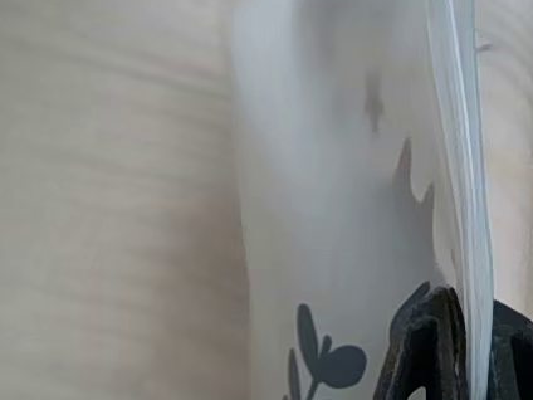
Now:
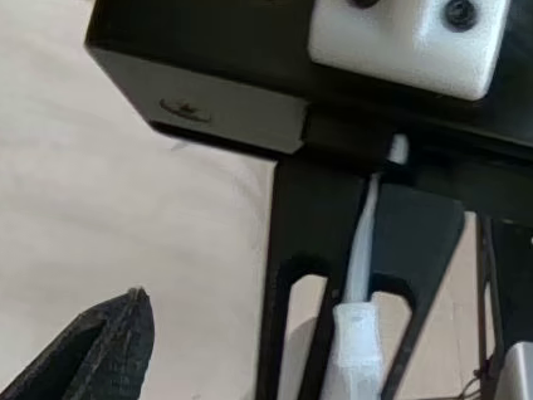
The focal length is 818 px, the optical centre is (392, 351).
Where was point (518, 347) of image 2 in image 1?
out of view
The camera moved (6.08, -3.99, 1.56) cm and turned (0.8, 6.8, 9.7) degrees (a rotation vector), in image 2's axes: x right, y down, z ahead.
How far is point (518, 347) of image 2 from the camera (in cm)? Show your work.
In image 1: out of view, so can't triangulate
Depth by eye: about 55.9 cm
